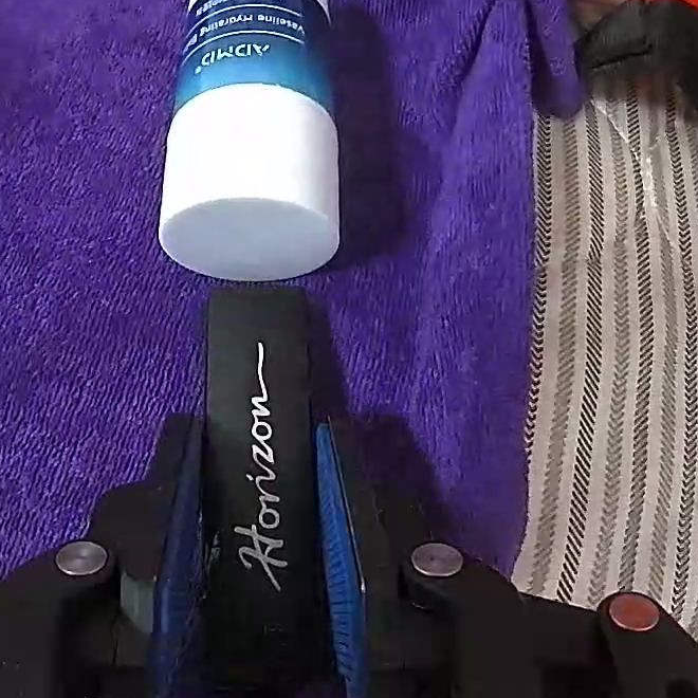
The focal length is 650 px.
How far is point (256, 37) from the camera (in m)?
0.131
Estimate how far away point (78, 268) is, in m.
0.145
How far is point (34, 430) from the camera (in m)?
0.129
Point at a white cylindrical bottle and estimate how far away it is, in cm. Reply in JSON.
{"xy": [254, 143], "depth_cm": 11.9}
